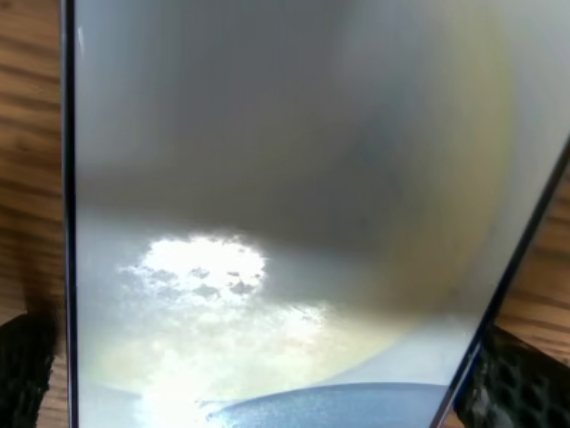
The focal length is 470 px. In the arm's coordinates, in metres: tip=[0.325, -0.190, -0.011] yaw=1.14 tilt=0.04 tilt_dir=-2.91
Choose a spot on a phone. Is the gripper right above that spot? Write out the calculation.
Phone: pixel (337, 75)
Spot straight below the gripper: (253, 339)
Error right in the picture ≈ 0.013 m
Error up in the picture ≈ 0.055 m
Picture right, in the arm's axes = (cos(yaw), sin(yaw)) = (cos(1.14), sin(1.14)) = (0.418, 0.909)
Picture up, in the arm's axes = (-sin(yaw), cos(yaw)) = (-0.909, 0.418)
Move = error right · picture right + error up · picture up = 0.013 · (0.418, 0.909) + 0.055 · (-0.909, 0.418) = (-0.045, 0.035) m
Goal = tip + move = (0.325, -0.190) + (-0.045, 0.035) = (0.280, -0.155) m
Distance to move = √((-0.045)² + 0.035²) = 0.057 m
Lined up (within 0.02 m)? 0.057 ≥ 0.02, so no
